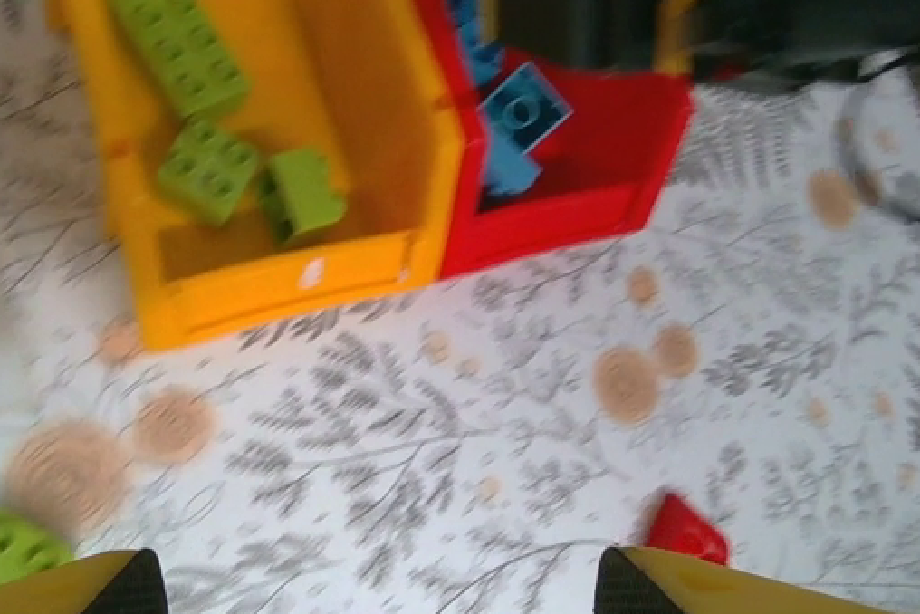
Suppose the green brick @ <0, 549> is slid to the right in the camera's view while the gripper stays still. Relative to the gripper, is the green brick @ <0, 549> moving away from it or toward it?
toward it

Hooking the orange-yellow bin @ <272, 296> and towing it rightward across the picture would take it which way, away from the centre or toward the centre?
toward the centre

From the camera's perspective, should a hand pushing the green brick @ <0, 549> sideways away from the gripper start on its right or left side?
right

